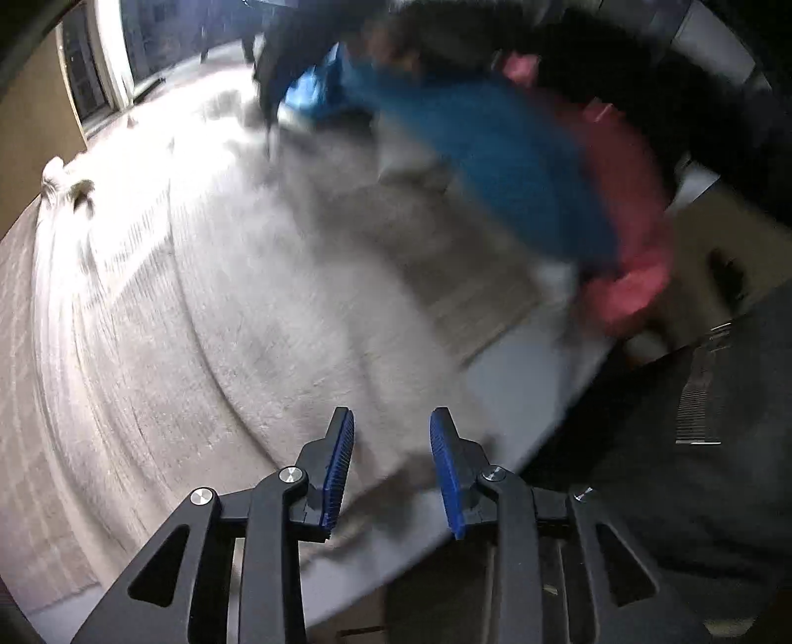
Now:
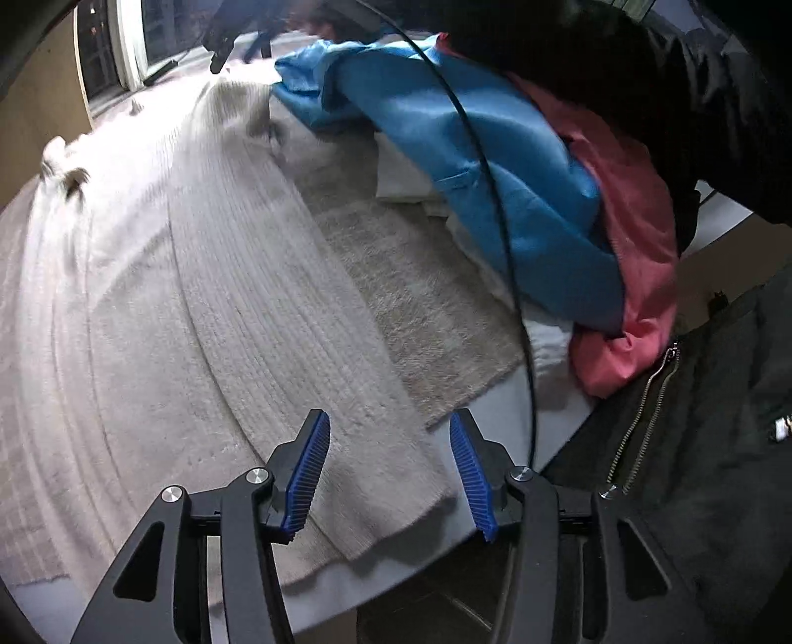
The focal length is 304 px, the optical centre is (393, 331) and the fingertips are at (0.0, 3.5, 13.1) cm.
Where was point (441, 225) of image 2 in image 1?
[439, 197]
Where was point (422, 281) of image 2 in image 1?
[434, 240]
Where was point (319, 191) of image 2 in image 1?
[324, 176]
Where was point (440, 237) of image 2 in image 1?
[441, 206]
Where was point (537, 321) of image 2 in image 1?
[545, 266]
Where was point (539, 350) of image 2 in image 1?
[551, 293]
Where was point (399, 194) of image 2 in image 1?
[401, 170]
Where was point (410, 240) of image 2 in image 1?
[416, 208]
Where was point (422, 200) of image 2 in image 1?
[424, 173]
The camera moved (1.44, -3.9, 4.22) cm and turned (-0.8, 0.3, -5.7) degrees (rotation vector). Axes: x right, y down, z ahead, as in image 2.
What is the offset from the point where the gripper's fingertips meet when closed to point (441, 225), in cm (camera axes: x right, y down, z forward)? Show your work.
Same point in image 1: (439, 197)
Lens distortion: too large to triangulate
Depth by eye ≈ 16.9 cm
Right of the camera ≈ 2.8 cm
Down from the camera ≈ -6.2 cm
Offset = (right, down, depth) − fingertips = (2.8, -6.2, 16.9) − (0.0, 3.5, 13.1) = (2.8, -9.7, 3.8) cm
Between the fingers? no
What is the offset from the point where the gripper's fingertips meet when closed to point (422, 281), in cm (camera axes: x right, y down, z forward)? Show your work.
Same point in image 1: (434, 240)
Lens distortion: too large to triangulate
Depth by eye ≈ 15.3 cm
Right of the camera = (x − centre x) × depth / focal length = (422 − 393) × 15.3 / 304 = 1.5 cm
Down from the camera = (y − centre y) × depth / focal length = (281 − 331) × 15.3 / 304 = -2.5 cm
Offset = (right, down, depth) − fingertips = (1.5, -2.5, 15.3) − (0.0, 3.5, 13.1) = (1.5, -6.0, 2.2) cm
Between the fingers? no
